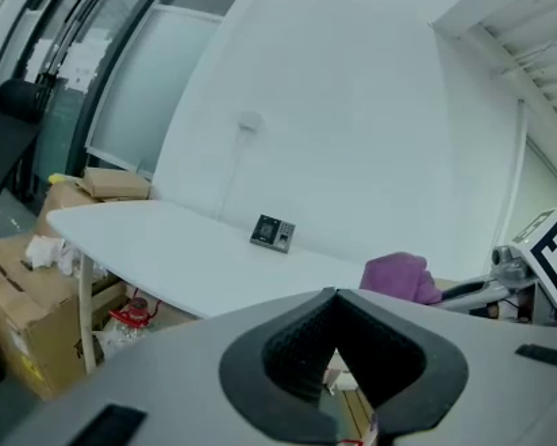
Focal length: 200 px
Based on this photo, what's the distance between the spot at pixel (445, 314) and the spot at pixel (372, 162) (cm)? No need to be exact.
=> 106 cm
Based on this photo, what's the distance between the spot at pixel (269, 225) and the spot at pixel (244, 243) (cm)? No need to be exact.
=> 13 cm
Based on this photo, what's the distance between the spot at pixel (384, 135) and the spot at pixel (499, 157) (cm)? No need to be exact.
=> 113 cm
